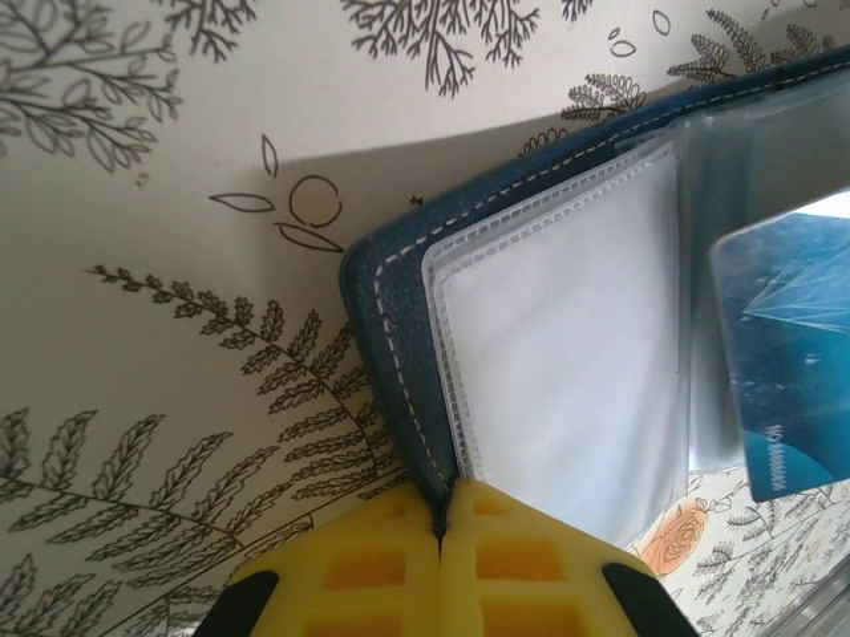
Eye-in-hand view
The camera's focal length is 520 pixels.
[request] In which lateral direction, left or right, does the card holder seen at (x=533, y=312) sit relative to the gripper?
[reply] Confirmed: right.
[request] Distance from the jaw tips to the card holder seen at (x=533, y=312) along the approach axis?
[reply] Around 0.8 cm forward.
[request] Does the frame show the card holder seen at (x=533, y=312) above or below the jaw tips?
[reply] In the frame, the card holder seen at (x=533, y=312) is above the jaw tips.
